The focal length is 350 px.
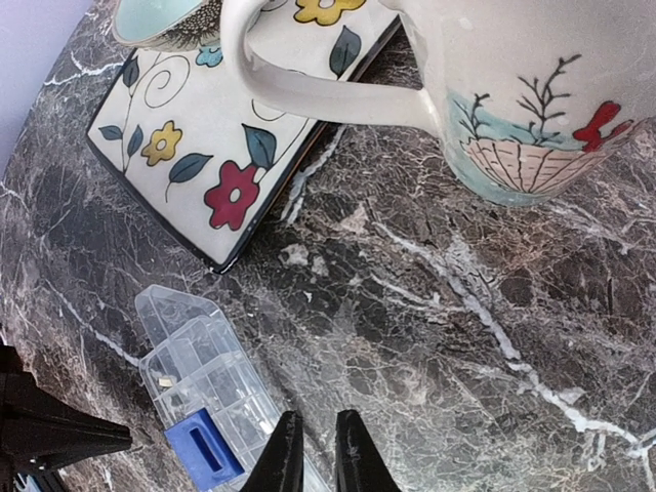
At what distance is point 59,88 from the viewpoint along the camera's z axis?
0.33m

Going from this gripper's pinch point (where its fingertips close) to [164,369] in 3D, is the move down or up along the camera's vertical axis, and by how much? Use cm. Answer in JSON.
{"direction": "down", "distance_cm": 2.7}

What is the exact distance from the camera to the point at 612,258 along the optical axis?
0.13m

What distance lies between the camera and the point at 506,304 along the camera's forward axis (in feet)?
0.47

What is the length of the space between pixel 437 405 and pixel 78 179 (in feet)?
1.10

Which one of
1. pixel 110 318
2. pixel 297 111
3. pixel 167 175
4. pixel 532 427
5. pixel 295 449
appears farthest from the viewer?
pixel 110 318

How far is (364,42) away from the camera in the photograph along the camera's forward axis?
168 millimetres

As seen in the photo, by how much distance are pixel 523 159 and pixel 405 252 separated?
3.23 inches

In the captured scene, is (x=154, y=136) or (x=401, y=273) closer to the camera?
(x=401, y=273)

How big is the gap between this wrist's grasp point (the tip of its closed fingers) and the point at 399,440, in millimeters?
80

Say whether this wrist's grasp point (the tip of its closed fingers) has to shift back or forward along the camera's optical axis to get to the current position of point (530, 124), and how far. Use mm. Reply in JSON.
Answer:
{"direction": "back", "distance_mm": 26}

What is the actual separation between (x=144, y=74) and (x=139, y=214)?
120 mm

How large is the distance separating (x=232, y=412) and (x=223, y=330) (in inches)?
1.90

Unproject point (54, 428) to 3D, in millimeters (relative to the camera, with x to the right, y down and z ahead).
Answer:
(-139, 96, 132)

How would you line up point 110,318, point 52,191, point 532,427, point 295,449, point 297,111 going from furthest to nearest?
1. point 52,191
2. point 110,318
3. point 532,427
4. point 297,111
5. point 295,449

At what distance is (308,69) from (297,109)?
0.10 metres

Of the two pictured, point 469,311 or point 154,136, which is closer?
point 469,311

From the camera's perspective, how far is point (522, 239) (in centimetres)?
14.4

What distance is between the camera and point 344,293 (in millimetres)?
170

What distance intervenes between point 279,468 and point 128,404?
0.683ft

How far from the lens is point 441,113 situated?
10.2 centimetres

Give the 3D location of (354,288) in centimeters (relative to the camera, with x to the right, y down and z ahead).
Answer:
(1.7, 2.0, 16.9)

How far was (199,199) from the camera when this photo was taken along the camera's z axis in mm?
195

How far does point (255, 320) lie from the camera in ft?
0.61

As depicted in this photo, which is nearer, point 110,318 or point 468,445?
point 468,445

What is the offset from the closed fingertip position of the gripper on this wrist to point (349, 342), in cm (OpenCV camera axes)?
(1.4, -0.5, 7.2)

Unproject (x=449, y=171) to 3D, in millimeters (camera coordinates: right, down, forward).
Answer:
(64, -36, 160)
